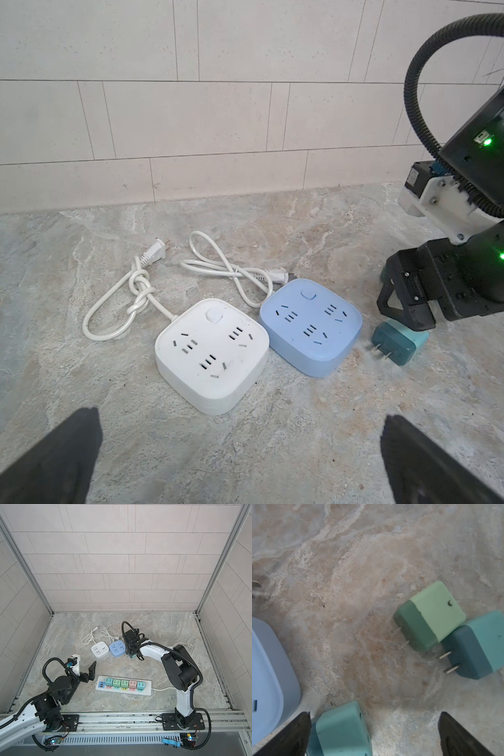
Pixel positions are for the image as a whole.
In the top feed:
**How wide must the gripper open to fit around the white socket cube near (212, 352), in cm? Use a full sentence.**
The white socket cube near (212, 352) has a width of 10.1 cm.

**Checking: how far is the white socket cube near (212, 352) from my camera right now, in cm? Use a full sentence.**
The image puts the white socket cube near (212, 352) at a depth of 29.8 cm.

